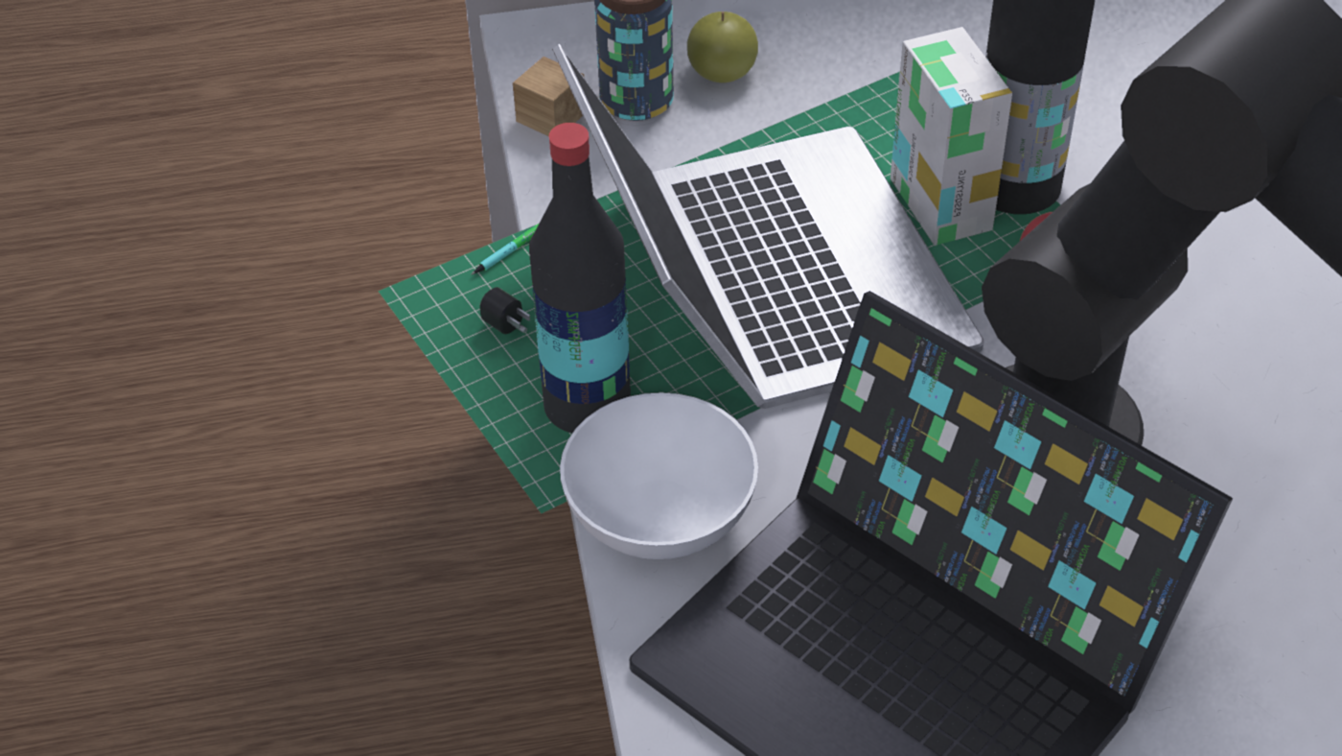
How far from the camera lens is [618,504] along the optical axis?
1610mm

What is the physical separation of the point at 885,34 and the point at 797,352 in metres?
0.479

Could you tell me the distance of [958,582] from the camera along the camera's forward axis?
152.5 cm

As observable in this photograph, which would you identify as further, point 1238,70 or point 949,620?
point 949,620

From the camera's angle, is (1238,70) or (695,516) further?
(695,516)

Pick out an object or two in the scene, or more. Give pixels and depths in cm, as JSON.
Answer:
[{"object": "bowl", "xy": [659, 474], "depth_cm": 163.1}, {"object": "box", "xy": [949, 134], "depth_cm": 172.0}]

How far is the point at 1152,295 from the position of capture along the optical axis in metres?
1.479

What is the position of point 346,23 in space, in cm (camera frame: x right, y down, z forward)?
(-53.6, -58.6, 322.7)

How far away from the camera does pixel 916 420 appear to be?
1.509 meters

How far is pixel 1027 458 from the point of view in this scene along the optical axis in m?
1.456

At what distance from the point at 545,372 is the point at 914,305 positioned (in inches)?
13.74

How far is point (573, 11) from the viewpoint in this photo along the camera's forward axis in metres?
2.069

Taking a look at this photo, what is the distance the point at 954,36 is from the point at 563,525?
3.211 ft

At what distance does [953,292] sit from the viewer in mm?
1761

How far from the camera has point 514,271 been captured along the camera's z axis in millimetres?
1804

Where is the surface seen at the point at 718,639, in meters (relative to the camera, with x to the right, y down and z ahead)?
(0.037, 0.202, 1.509)

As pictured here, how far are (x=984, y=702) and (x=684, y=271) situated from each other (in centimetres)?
44.1

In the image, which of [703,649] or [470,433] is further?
[470,433]
